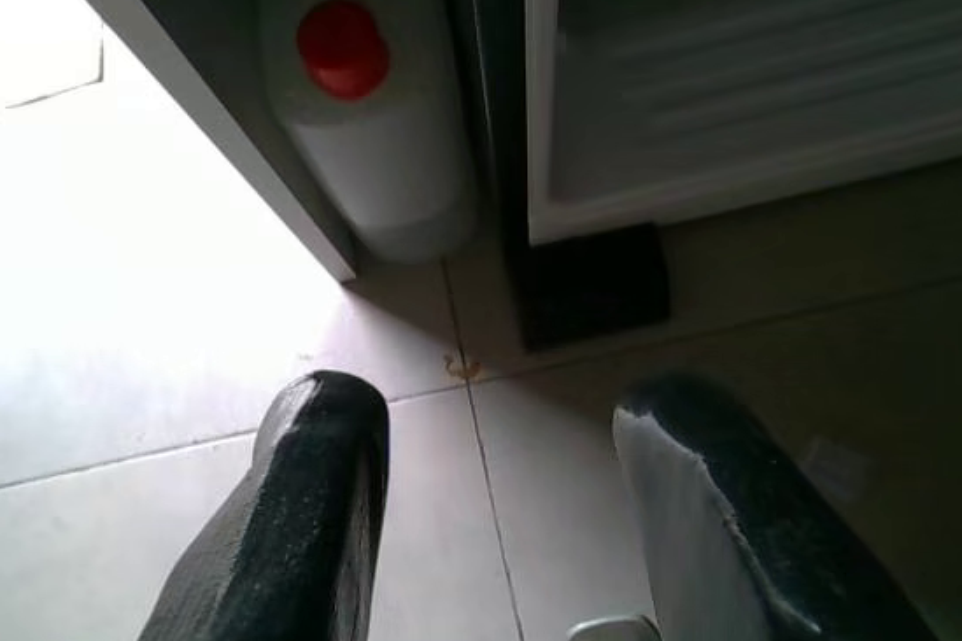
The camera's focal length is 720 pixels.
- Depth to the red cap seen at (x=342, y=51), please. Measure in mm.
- about 352 mm
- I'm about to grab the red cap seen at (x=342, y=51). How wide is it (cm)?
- about 4 cm
